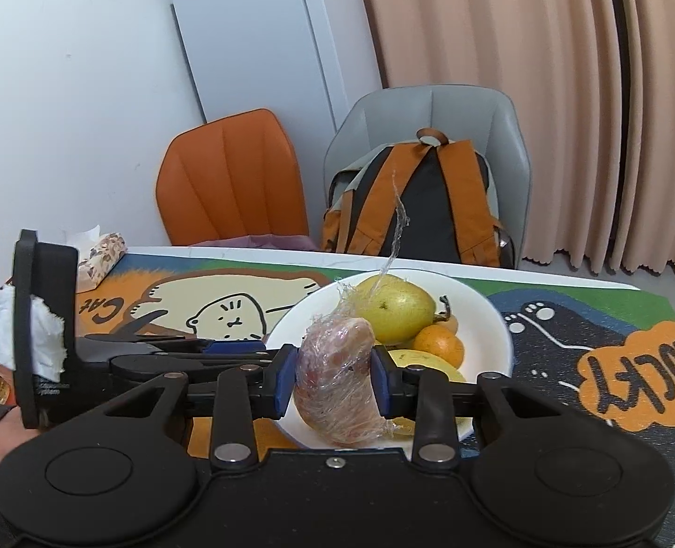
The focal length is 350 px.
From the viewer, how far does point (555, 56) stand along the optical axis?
2.938ft

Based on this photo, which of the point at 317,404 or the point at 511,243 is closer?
the point at 317,404

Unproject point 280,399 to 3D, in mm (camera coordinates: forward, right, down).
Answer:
(95, -17, 36)

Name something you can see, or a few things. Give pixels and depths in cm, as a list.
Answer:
- tissue pack [99,257]: 57.3 cm

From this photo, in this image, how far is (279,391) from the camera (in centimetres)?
9.7

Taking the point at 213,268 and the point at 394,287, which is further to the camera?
the point at 213,268

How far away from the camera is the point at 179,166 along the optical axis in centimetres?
100.6

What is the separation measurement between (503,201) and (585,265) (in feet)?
3.772

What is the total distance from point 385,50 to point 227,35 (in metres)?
0.623

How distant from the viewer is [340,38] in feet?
2.836

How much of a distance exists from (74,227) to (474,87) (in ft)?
3.466

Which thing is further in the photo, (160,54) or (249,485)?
(160,54)

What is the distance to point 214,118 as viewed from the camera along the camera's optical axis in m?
1.084

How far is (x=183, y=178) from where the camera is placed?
3.328 feet

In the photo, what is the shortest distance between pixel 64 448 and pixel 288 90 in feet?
3.557

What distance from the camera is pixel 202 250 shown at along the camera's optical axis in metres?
0.581

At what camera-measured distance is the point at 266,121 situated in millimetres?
967

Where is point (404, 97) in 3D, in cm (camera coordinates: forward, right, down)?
(72.7, 15.6, -41.1)
